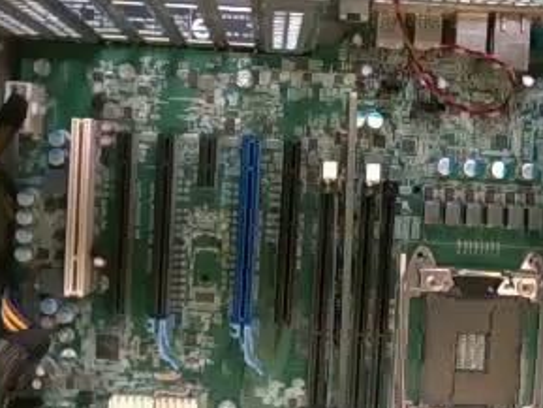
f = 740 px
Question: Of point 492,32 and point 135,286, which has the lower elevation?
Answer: point 135,286

